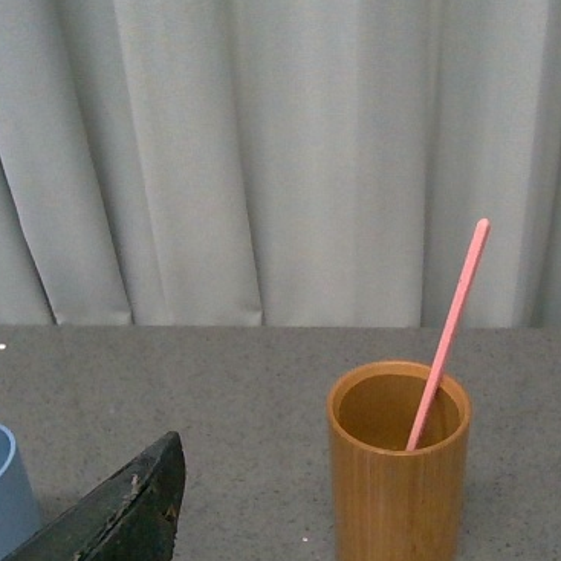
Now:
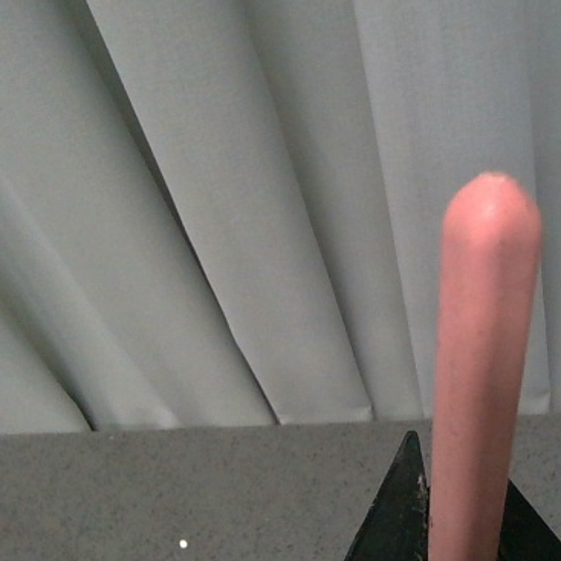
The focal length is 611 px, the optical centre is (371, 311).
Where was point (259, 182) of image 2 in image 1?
[51, 107]
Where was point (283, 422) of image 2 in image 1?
[59, 322]
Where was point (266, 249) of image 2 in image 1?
[52, 158]
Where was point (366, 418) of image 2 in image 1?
[125, 322]
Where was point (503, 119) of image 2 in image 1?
[208, 88]
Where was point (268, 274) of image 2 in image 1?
[52, 178]
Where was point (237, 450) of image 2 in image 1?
[15, 337]
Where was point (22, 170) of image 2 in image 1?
out of view
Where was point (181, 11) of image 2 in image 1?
out of view
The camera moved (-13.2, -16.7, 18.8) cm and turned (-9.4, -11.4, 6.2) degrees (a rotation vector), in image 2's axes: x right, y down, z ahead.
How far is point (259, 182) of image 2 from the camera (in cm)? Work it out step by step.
Same point in image 1: (51, 107)
Lens distortion: small
With the camera's turn undone = (51, 107) rotated by (9.4, 11.4, -6.2) degrees = (154, 41)
Parallax in y = 41 - 182 = -141 px
Pixels from centre = 41 - 311 = -270 px
Depth = (focal length × move down - pixels from centre × move ahead) / parallax = (611 × (-16.7) - (-270) × 18.8) / (-141) = (-10203.7 - (-5076)) / (-141) = -5127.7 / (-141) = 36.4 cm
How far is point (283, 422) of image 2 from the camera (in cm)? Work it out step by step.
Same point in image 1: (59, 322)
Lens distortion: small
With the camera's turn undone = (59, 322) rotated by (9.4, 11.4, -6.2) degrees = (196, 249)
Parallax in y = 249 - 422 = -173 px
Pixels from centre = 249 - 311 = -62 px
Depth = (focal length × move down - pixels from centre × move ahead) / parallax = (611 × (-16.7) - (-62) × 18.8) / (-173) = (-10203.7 - (-1165.6)) / (-173) = -9038.1 / (-173) = 52.2 cm
